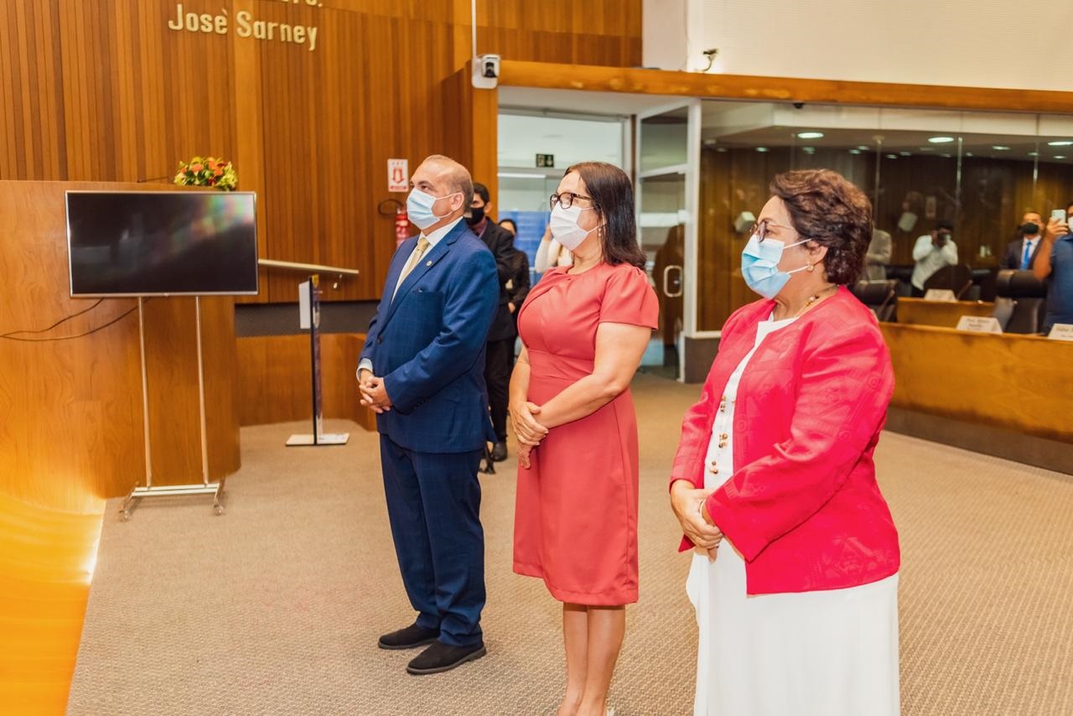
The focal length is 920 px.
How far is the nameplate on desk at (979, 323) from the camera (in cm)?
652.7
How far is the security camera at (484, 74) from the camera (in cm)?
778.1
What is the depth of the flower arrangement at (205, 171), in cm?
564.1
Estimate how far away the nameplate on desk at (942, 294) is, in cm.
798.4
